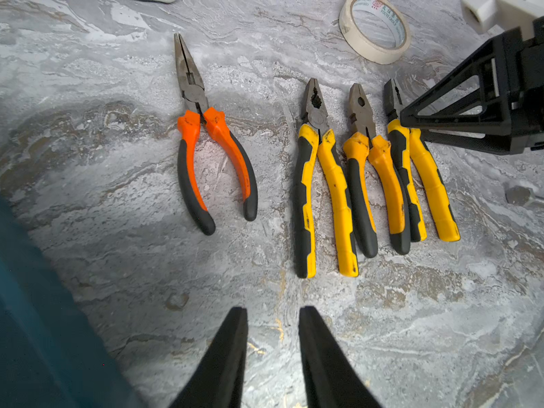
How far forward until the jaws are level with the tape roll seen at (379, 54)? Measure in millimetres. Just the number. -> 252
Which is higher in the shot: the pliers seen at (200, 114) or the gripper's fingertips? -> the pliers seen at (200, 114)
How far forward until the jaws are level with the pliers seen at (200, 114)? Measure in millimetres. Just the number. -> 132
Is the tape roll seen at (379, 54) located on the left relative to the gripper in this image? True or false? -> false
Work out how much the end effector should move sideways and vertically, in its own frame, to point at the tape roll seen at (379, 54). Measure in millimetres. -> right: 127; up: 103
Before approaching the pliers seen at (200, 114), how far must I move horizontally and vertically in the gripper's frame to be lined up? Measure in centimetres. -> left: 6.0; up: 5.7
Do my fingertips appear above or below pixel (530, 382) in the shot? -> above
